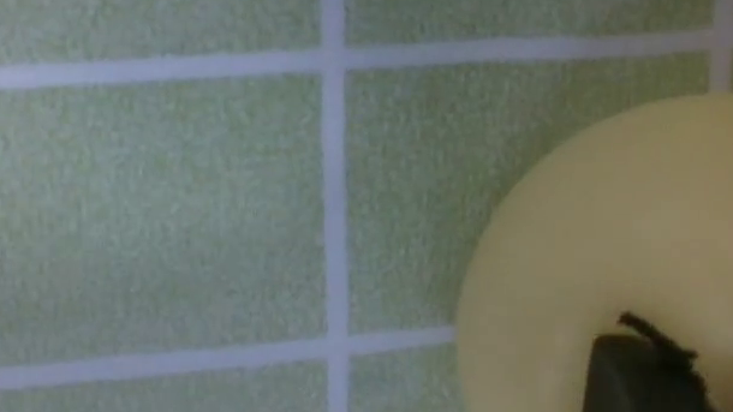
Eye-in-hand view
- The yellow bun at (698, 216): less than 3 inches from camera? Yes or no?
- no
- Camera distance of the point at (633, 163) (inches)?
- Around 4.7 inches.
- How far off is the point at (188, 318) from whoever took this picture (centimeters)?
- Roughly 14.0 centimeters from the viewpoint.
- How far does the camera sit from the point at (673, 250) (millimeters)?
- Roughly 112 millimeters.
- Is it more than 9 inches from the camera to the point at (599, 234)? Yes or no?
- no
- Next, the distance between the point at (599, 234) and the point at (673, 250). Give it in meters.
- 0.008 meters or so.
